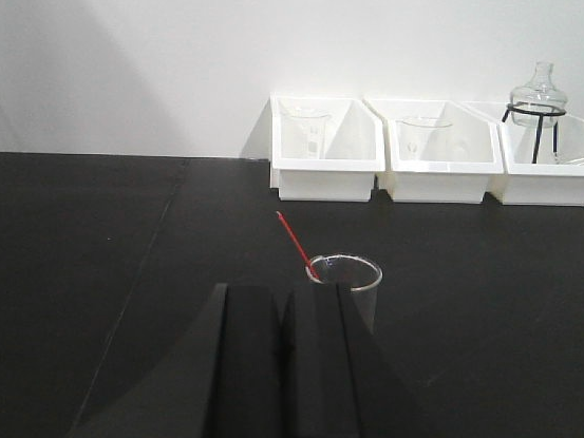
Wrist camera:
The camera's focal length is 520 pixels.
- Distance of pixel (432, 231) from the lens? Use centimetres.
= 64.5
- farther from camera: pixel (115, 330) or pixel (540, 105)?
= pixel (540, 105)
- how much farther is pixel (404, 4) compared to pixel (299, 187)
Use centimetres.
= 11.9
